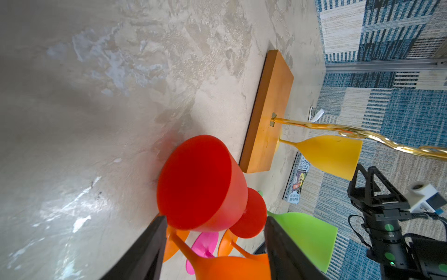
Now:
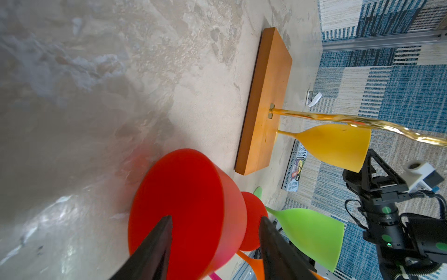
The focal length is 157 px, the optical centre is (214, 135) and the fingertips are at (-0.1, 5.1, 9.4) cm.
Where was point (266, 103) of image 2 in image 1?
[269, 112]
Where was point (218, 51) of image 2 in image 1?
[230, 66]
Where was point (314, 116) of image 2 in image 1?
[309, 125]
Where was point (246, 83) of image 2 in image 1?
[252, 94]
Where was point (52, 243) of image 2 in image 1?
[107, 192]
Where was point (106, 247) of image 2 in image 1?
[137, 207]
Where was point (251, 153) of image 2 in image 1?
[253, 155]
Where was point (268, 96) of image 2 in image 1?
[270, 106]
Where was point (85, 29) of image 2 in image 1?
[146, 47]
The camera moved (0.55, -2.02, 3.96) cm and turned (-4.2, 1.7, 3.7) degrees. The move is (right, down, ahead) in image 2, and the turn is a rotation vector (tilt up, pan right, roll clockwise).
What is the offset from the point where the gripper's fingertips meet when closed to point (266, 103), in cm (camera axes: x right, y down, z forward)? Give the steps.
Match in image 1: (269, 112)
Lens distortion: small
With the camera's turn undone = (269, 112) rotated by (4.2, -1.7, -3.7) degrees = (263, 97)
Shift in y = 97 - 103 = -6 px, too small to triangulate
Estimated depth ≈ 25.9 cm
Right of the camera ≈ 8.6 cm
Down from the camera ≈ -5.0 cm
Offset = (right, down, depth) - fingertips = (8.6, -5.0, 25.9) - (-0.1, 5.1, 9.4) = (8.7, -10.1, 16.5) cm
Between the fingers? no
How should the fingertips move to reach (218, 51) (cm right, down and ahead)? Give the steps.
Match in image 1: (230, 66)
Lens distortion: small
With the camera's turn undone = (230, 66) rotated by (4.2, -1.7, -3.7) degrees = (221, 51)
Shift in x = 221 - 218 = 3 px, too small to triangulate
Estimated depth ≈ 17.4 cm
Right of the camera ≈ 0.4 cm
Down from the camera ≈ -8.7 cm
Offset = (right, down, depth) - fingertips = (0.4, -8.7, 17.4) - (-0.1, 5.1, 9.4) = (0.5, -13.8, 8.0) cm
Between the fingers? no
